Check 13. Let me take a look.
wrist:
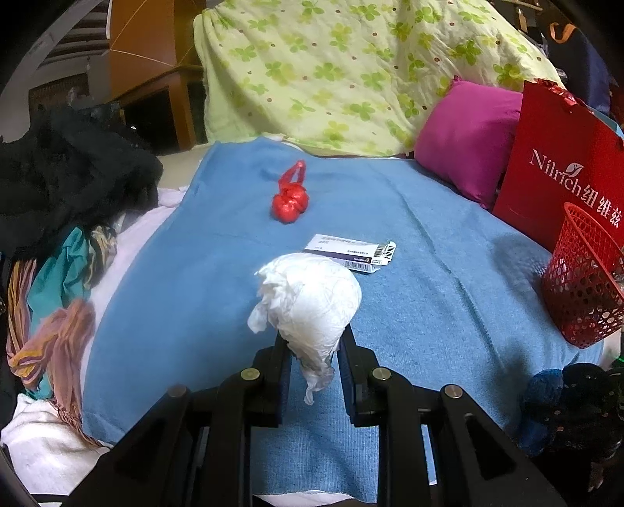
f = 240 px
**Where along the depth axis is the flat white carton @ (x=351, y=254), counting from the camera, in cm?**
30.2

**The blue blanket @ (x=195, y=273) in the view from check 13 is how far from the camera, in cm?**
32.6

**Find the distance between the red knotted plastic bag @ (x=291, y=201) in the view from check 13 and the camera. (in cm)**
40.2

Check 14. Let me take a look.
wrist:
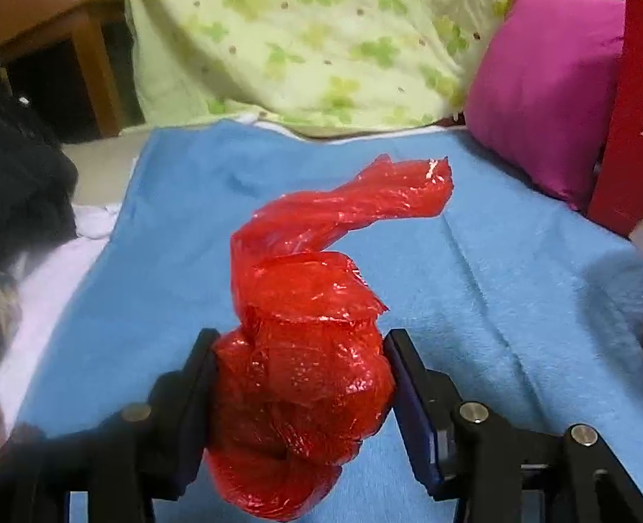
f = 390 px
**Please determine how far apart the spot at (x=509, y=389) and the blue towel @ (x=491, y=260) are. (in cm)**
17.6

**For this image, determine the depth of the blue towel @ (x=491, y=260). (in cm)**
43.3

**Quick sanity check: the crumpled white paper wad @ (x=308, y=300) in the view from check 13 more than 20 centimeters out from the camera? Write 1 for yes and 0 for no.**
0

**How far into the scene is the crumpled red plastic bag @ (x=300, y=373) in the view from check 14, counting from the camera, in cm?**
8.5

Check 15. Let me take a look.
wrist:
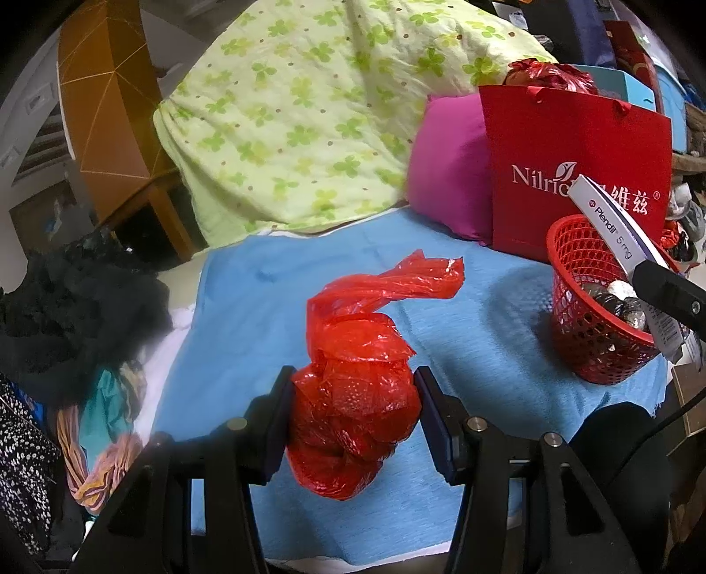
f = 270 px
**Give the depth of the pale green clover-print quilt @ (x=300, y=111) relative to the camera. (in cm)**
85.1

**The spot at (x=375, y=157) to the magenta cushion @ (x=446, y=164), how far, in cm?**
49.5

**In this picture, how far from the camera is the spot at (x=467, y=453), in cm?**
6.5

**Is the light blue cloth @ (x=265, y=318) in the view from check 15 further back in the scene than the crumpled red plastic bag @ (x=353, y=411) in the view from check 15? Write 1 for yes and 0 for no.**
1

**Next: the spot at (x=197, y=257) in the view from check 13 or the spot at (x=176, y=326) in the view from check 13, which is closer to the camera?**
spot at (x=176, y=326) in the view from check 13

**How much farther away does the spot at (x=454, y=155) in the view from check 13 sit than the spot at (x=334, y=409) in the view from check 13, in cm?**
29.1

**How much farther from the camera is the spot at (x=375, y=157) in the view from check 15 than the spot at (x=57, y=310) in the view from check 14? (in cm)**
46.1

